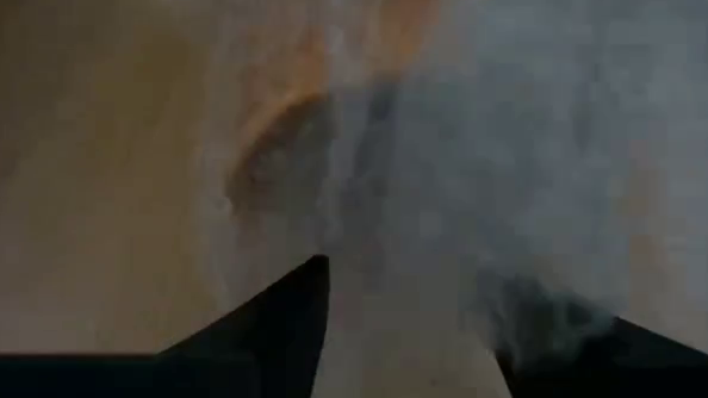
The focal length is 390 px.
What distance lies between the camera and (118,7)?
180mm

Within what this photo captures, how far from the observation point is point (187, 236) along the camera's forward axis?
140 mm

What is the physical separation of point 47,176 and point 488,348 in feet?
0.566

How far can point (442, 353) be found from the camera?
13.0 centimetres

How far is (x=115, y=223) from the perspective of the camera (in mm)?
141

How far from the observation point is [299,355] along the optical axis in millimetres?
75

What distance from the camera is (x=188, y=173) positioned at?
0.492 feet

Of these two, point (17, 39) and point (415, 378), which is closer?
point (415, 378)

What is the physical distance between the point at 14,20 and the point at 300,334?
0.654 feet

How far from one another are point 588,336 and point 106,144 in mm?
169

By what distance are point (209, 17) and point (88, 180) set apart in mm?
91

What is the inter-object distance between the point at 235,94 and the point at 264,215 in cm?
5.7

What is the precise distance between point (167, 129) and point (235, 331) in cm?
12.0

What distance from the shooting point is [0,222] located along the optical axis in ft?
0.454

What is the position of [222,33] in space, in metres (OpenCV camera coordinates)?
(-0.060, -0.075, 0.178)

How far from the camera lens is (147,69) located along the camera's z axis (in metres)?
0.168

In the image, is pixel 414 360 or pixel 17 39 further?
pixel 17 39

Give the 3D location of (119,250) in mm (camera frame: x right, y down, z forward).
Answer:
(-82, 18, 137)

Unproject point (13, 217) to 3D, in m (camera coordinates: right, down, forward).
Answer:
(-0.121, 0.007, 0.139)

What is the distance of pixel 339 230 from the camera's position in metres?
0.145
